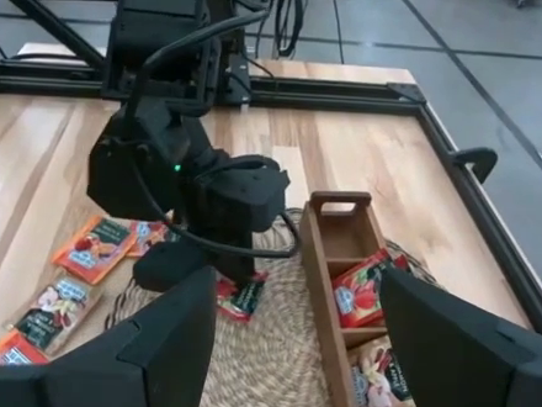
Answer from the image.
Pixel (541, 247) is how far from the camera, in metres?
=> Looks like 1.702 meters.
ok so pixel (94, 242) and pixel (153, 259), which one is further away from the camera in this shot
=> The more distant is pixel (94, 242).
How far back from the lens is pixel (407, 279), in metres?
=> Around 0.096 meters.
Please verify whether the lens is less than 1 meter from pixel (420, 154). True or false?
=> true
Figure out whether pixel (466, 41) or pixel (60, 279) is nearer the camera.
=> It looks like pixel (60, 279) is nearer.
